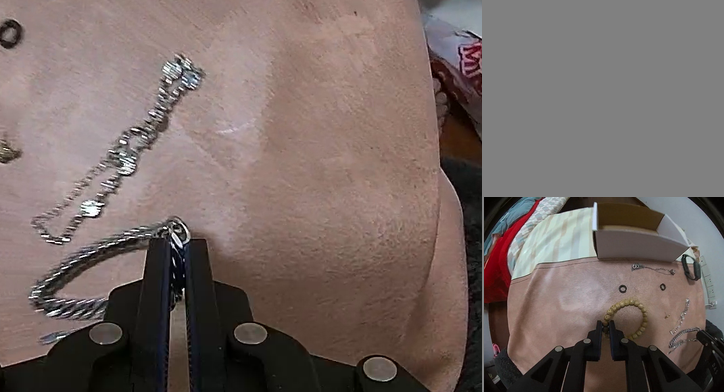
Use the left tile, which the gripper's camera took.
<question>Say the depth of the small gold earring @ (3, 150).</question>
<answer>16.1 cm</answer>
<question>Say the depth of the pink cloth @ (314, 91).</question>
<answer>17.5 cm</answer>
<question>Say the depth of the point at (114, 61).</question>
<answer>16.8 cm</answer>
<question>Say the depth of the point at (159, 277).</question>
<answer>10.3 cm</answer>
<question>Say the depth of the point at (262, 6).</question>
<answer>17.5 cm</answer>
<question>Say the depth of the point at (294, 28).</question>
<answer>17.6 cm</answer>
